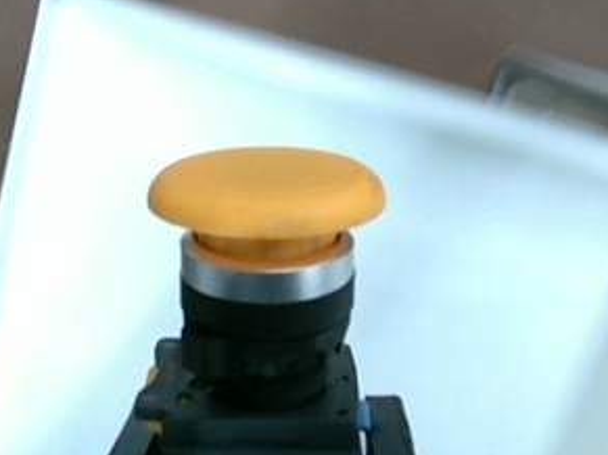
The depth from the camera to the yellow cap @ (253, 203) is 12.9 cm.
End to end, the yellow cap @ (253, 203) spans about 3.9 cm.
